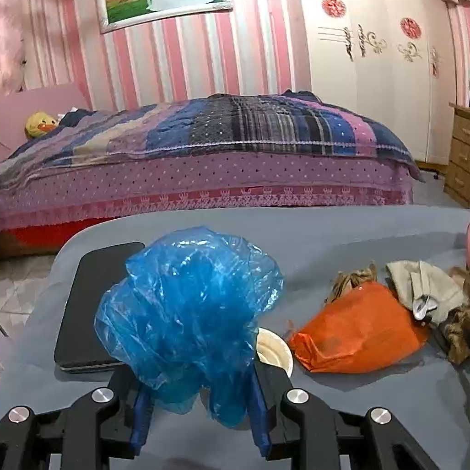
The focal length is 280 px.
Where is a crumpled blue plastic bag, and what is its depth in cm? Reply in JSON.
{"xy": [188, 312], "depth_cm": 8.0}
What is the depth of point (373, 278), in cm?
19.2
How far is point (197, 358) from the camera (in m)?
0.083
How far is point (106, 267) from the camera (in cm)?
28.5
